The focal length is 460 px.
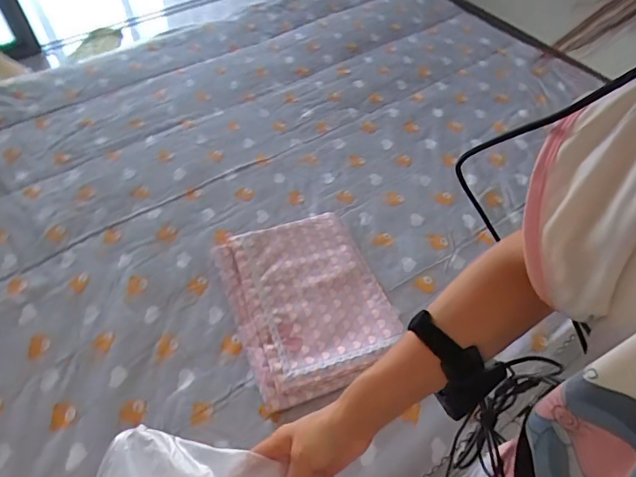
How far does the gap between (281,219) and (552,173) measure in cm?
82.1

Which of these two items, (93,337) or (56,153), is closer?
(93,337)

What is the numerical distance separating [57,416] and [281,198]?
2.087ft

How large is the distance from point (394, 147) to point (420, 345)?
0.900 meters

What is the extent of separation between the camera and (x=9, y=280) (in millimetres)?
944

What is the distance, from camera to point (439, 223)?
1.087 metres

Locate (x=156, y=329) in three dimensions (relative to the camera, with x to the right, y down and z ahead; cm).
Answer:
(-32.4, 18.3, 91.5)

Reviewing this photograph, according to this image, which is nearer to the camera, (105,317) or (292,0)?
(105,317)

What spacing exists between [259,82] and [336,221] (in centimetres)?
60.1

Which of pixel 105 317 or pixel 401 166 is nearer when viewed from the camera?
pixel 105 317

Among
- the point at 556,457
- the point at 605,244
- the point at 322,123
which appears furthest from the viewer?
the point at 322,123

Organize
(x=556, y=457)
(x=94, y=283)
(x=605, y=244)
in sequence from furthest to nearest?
(x=94, y=283), (x=556, y=457), (x=605, y=244)

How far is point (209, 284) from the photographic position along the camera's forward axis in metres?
0.953

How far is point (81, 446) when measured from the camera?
751 mm

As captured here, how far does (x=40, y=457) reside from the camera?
732 mm

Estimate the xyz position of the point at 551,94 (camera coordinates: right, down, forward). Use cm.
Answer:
(69.5, -42.9, 135.9)

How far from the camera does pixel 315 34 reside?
5.094 feet

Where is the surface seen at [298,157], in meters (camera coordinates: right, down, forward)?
(-0.051, -0.215, 1.218)

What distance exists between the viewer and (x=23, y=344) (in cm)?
87.4

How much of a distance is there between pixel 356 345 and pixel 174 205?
1.790ft

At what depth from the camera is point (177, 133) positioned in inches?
47.30

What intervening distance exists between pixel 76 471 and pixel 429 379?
24.94 inches

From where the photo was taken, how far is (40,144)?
116.4 cm
